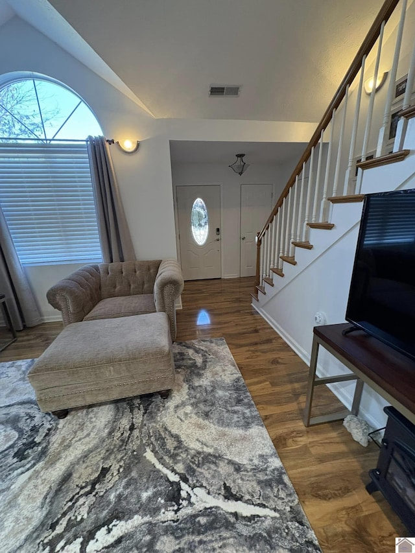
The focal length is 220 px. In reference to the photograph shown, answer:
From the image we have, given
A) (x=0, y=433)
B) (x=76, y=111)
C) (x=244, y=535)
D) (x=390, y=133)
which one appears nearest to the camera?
(x=244, y=535)

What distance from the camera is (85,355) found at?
4.75ft

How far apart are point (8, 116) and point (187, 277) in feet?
11.1

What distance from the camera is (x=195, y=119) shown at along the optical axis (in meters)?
2.75

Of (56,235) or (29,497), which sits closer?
(29,497)

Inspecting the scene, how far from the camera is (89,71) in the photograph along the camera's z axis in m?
2.48

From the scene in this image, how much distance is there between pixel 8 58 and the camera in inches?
92.7

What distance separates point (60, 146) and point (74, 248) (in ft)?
4.05

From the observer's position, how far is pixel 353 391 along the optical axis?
1.52 meters

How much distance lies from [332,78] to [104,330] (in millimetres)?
3510

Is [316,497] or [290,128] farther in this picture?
[290,128]

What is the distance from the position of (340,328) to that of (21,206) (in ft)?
11.9

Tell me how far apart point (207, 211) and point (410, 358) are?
3.88 metres

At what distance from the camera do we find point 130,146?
105 inches

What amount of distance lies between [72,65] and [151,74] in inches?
39.3

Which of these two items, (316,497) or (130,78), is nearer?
(316,497)

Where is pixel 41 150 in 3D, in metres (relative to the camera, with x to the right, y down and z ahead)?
(-2.00, -1.51, 2.63)

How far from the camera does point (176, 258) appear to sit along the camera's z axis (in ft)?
10.1

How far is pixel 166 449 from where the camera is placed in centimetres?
130

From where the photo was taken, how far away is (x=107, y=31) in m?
1.82

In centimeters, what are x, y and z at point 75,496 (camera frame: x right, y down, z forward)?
(-66, 110, 109)

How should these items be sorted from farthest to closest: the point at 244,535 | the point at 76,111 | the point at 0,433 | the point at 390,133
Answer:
1. the point at 76,111
2. the point at 390,133
3. the point at 0,433
4. the point at 244,535

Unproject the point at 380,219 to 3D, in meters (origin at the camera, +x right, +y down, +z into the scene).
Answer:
(0.81, -0.27, 1.02)
